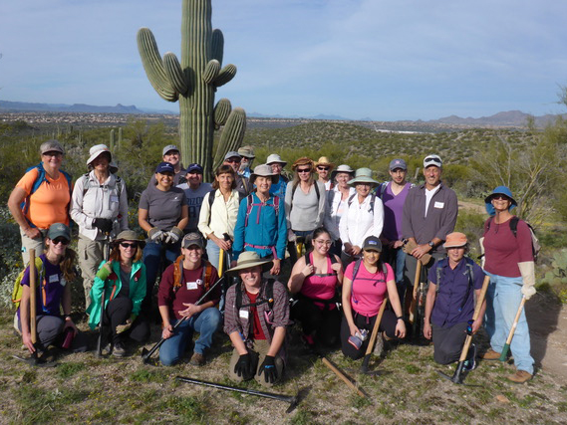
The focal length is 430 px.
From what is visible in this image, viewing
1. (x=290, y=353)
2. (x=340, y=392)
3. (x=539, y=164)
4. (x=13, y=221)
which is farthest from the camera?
(x=539, y=164)

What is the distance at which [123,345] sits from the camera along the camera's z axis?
4.42m

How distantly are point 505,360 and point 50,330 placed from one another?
4695 millimetres

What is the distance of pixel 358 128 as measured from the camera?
54.5 metres

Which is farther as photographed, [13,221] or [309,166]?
[13,221]

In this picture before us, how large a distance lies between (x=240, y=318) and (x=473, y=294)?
2.43 m

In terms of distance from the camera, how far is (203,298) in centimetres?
443

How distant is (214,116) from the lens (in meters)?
10.0

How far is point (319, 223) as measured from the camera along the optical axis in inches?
210

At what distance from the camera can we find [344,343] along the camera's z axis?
448cm

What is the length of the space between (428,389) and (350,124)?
5589 cm

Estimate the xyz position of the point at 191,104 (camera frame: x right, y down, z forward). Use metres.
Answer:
(-2.08, -2.46, 9.62)

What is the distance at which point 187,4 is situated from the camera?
9638mm

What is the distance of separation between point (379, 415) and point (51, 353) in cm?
322

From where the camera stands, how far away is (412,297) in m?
5.00

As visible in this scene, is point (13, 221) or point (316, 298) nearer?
point (316, 298)

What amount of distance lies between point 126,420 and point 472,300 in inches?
136

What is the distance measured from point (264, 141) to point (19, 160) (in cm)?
3641

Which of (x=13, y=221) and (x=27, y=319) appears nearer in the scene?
(x=27, y=319)

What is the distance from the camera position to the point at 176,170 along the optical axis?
6.17 meters

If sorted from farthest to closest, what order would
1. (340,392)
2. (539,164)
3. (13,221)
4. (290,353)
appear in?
1. (539,164)
2. (13,221)
3. (290,353)
4. (340,392)

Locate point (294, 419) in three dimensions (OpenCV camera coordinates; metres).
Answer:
(0.09, 1.69, 3.48)

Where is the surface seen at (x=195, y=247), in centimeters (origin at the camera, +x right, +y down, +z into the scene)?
(-89, 35, 431)
